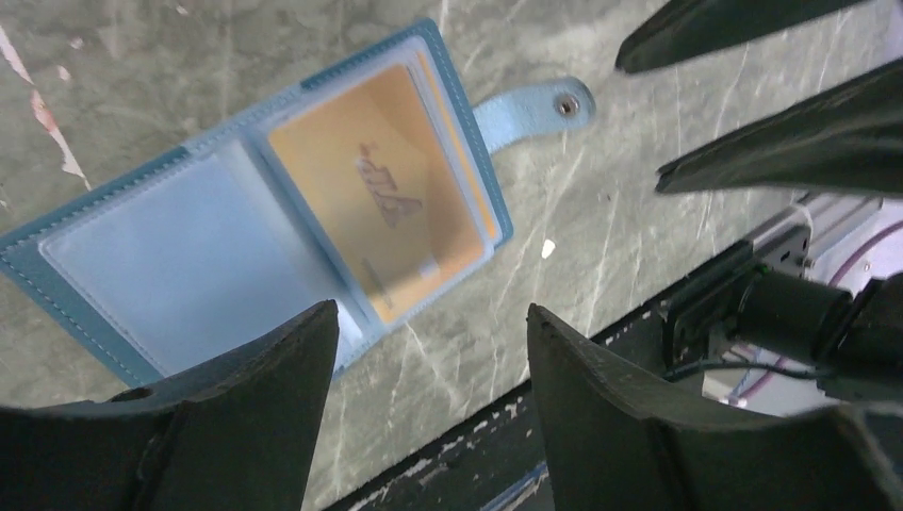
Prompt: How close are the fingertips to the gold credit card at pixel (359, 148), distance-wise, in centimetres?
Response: 6.3 centimetres

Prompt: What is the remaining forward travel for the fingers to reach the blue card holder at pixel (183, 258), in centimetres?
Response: 0.9 centimetres

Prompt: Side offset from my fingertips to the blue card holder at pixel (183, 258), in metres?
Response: 0.078 metres to the left

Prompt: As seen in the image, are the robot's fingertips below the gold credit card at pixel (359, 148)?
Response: yes

